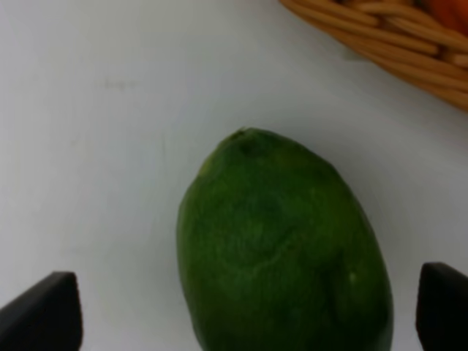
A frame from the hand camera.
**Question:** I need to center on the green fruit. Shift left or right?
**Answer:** My answer: right.

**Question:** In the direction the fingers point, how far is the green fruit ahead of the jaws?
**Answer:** Something like 0.9 centimetres.

